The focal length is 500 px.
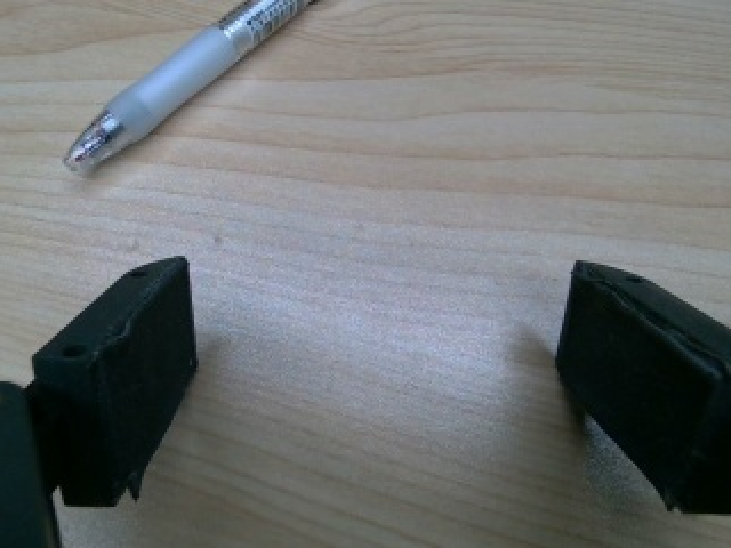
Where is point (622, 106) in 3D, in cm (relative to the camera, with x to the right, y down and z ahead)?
(7.1, -4.7, 14.2)

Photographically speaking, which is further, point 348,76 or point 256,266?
point 348,76

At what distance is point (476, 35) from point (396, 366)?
0.353 ft

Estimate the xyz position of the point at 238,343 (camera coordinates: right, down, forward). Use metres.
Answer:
(-0.027, 0.015, 0.104)

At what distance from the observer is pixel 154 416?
0.073 m

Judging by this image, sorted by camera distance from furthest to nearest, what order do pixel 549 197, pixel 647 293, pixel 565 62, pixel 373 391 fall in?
pixel 565 62 → pixel 549 197 → pixel 373 391 → pixel 647 293

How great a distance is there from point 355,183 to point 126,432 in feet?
0.261

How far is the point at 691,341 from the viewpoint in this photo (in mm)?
67

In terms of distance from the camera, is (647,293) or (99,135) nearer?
(647,293)

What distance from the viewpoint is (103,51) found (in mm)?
142

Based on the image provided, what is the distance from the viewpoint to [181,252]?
11.3 centimetres

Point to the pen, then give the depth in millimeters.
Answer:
(183,78), 127 millimeters

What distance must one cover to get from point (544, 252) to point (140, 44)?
0.423ft

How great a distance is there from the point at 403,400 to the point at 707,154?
0.106 m

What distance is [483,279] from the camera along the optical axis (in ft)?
0.374

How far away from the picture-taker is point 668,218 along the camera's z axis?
4.92 inches

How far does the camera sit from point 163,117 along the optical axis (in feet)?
0.414

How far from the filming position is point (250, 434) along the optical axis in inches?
3.75
